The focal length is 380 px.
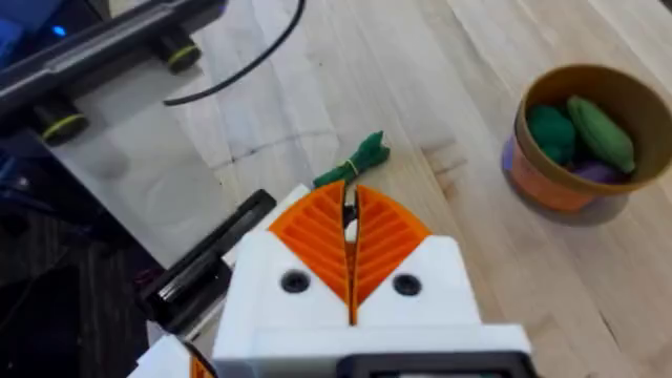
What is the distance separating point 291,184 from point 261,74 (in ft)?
0.614

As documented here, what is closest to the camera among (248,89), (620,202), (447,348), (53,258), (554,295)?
(447,348)

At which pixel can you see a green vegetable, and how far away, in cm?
(357, 162), 45.8 cm

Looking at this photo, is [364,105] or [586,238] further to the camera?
[364,105]

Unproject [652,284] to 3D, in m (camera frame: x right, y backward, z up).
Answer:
(0.317, -0.389, -0.102)

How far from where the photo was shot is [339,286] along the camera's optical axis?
11.7 cm

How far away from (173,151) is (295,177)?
0.865ft

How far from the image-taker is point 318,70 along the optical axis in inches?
21.59

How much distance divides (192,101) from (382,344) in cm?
52.7

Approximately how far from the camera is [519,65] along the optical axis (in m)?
0.519

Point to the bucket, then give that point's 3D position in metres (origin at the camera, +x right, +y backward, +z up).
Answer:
(546,183), at (0.202, -0.377, 0.000)

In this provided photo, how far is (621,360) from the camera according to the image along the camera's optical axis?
1.191 feet

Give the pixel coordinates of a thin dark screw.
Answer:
(349, 216)

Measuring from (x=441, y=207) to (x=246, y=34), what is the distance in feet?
1.308

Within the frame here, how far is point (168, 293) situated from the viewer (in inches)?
8.94

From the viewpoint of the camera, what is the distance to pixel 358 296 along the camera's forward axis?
4.60 inches

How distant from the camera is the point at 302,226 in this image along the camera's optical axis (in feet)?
0.468

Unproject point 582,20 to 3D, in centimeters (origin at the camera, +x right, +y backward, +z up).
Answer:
(34.3, -54.3, 23.2)

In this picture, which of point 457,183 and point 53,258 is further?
point 53,258

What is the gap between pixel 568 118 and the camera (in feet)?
1.369
